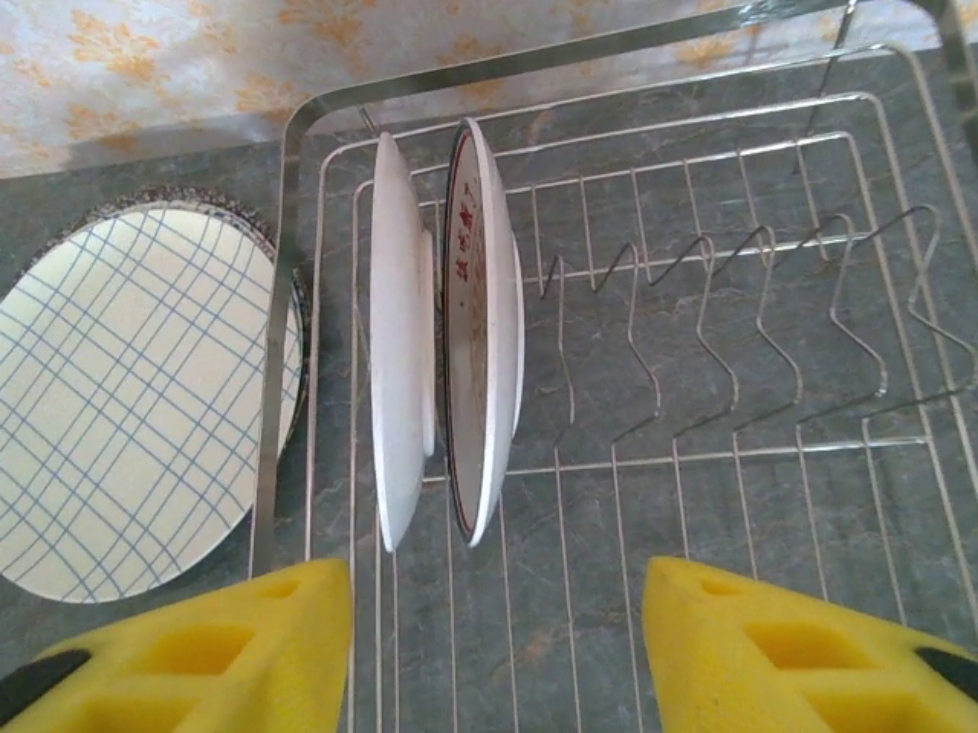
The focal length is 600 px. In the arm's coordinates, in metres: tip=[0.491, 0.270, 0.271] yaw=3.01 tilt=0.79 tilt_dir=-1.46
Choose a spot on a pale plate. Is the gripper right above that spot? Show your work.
Pale plate: pixel (402, 274)
Spot straight below the gripper: (606, 560)
Gap right in the image ≈ -0.051 m
Gap up in the image ≈ 0.093 m
Image right, in the arm's axes = (cos(yaw), sin(yaw)) = (cos(3.01), sin(3.01)) = (-0.991, 0.131)
Image up, in the arm's axes = (-sin(yaw), cos(yaw)) = (-0.131, -0.991)
Move = gap right × image right + gap up × image up = -0.051 × (-0.991, 0.131) + 0.093 × (-0.131, -0.991) = (0.038, -0.099) m
Goal = tip + move = (0.491, 0.270) + (0.038, -0.099) = (0.529, 0.171) m
Length of the move = √(0.038² + (-0.099)²) = 0.106 m
Lined up (within 0.02 m)? 0.106 ≥ 0.02, so no
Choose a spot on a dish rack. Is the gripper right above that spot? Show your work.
Dish rack: pixel (749, 248)
Spot straight below the gripper: (606, 560)
Gap right in the image ≈ 0.093 m
Gap up in the image ≈ 0.173 m
Image right, in the arm's axes = (cos(yaw), sin(yaw)) = (cos(3.01), sin(3.01)) = (-0.991, 0.131)
Image up, in the arm's axes = (-sin(yaw), cos(yaw)) = (-0.131, -0.991)
Move = gap right × image right + gap up × image up = 0.093 × (-0.991, 0.131) + 0.173 × (-0.131, -0.991) = (-0.115, -0.159) m
Goal = tip + move = (0.491, 0.270) + (-0.115, -0.159) = (0.376, 0.111) m
Length of the move = √((-0.115)² + (-0.159)²) = 0.196 m
Lined up (within 0.02 m)? 0.196 ≥ 0.02, so no
